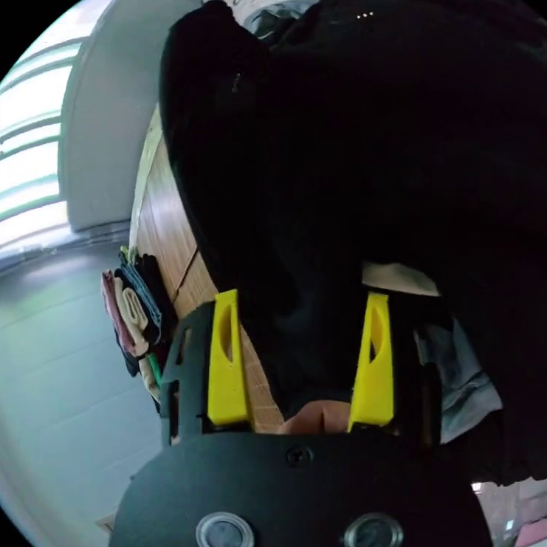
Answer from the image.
Q: For pixel (149,297) and pixel (206,455), how much farther from the camera is the first?
A: 0.692 m.
Q: How far away from the viewer does pixel (359,454) sit?
A: Maybe 0.036 m.
Q: Need to know the nearer one: pixel (151,279) or pixel (221,447).
A: I'd say pixel (221,447).
Q: Length of the straight line joining pixel (359,454) and pixel (158,292)?
A: The distance is about 0.876 m.
Q: So how far away from us is pixel (158,292) in this picture?
A: Maybe 0.767 m.
Q: i need the depth for pixel (151,376)
A: It's 0.799 m away.
